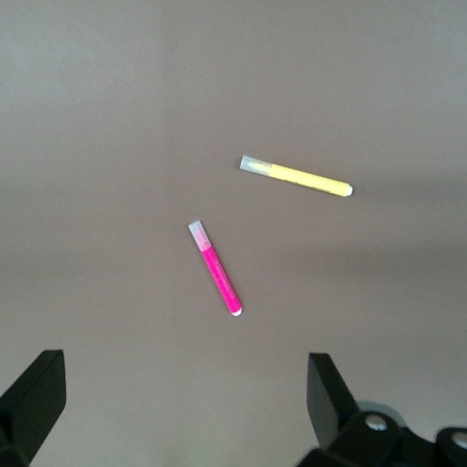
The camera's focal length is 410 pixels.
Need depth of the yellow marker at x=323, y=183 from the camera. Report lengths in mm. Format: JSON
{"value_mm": 473}
